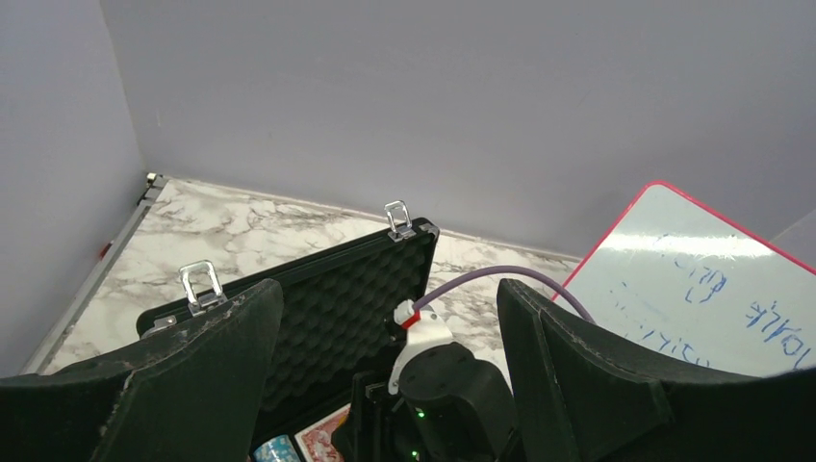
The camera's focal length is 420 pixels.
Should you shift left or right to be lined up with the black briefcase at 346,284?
left
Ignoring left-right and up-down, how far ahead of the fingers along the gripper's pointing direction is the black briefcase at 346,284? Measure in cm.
16.3
